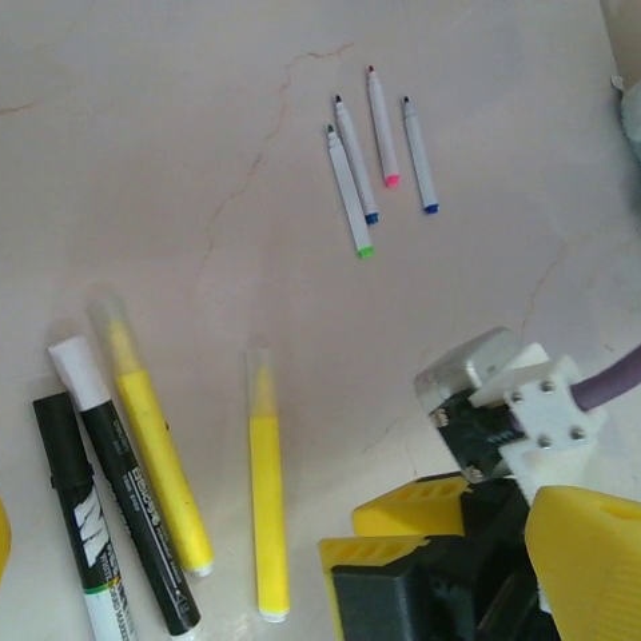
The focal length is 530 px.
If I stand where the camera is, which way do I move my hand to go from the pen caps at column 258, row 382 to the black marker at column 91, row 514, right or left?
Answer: left
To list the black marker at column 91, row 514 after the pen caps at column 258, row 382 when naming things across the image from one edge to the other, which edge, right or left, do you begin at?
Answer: right
